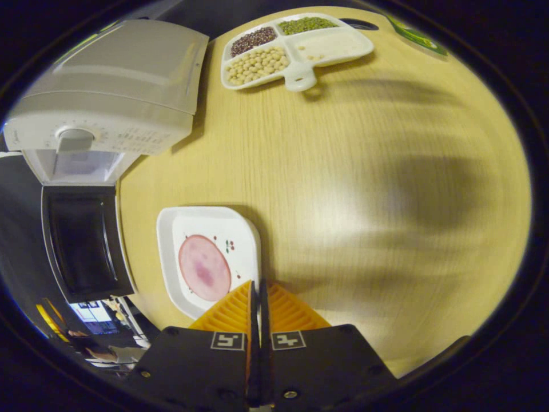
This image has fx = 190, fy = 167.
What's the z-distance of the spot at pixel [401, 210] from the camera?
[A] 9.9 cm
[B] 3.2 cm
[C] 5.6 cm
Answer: A
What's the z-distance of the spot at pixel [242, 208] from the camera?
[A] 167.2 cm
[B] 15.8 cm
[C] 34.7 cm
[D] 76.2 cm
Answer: B
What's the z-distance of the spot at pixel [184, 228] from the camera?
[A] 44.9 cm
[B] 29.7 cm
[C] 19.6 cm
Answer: C
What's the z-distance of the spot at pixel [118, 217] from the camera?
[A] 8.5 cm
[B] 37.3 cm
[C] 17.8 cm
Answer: B
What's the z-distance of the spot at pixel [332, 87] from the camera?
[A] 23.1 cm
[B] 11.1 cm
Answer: B
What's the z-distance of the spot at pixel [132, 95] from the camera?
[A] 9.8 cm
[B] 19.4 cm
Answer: A
